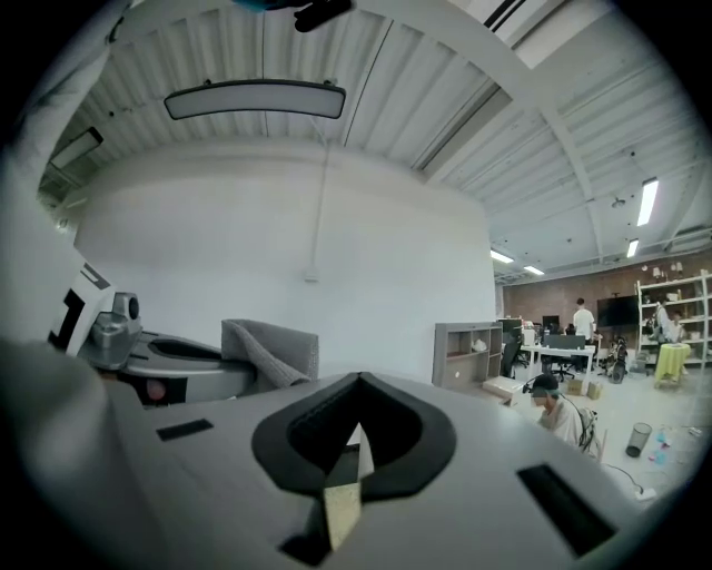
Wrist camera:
Prompt: Pixel column 368, row 223 — depth, in m? Roughly is fine.
Response: Roughly 1.2 m from the viewpoint.

Prompt: Measure the straight-line distance from pixel column 481, row 379 to pixel column 368, row 223. Report lengths in m. Roughly is fine.
Response: Close to 1.8 m.

Prompt: Let me check the distance from pixel column 234, row 222 to pixel column 295, row 396. Report lengths in m. Roughly is fine.
Response: approx 1.3 m

Prompt: Is pixel column 481, row 351 nearer to the point the photo was taken from than pixel column 398, row 387?
Response: no

Prompt: Need the closer of pixel column 234, row 222 and pixel column 481, row 379 to the camera.
Response: The nearer one is pixel column 234, row 222.

Prompt: From where this photo was taken, how far away is pixel column 475, row 331, in m? Roughly is fine.
Response: Roughly 1.3 m.

Prompt: How far are pixel column 398, row 387 and pixel column 481, row 351 from each other, in m? Roughly is fine.
Response: ~1.7 m

